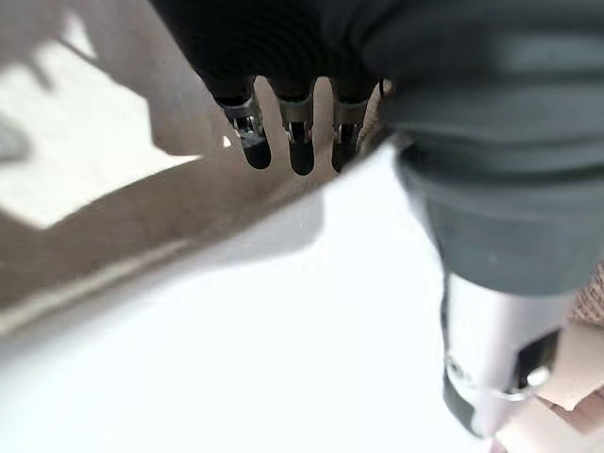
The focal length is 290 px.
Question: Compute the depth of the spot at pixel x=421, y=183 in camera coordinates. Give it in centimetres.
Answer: Depth: 6.3 cm.

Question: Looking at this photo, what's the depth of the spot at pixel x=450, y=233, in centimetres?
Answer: 6.4 cm, roughly.

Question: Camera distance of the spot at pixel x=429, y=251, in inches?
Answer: Roughly 3.3 in.

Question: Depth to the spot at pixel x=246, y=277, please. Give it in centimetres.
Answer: I'd estimate 9.6 cm.

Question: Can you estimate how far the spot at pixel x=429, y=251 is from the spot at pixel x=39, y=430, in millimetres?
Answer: Straight line: 137 mm.

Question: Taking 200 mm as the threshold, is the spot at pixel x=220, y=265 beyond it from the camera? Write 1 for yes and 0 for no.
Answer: 0

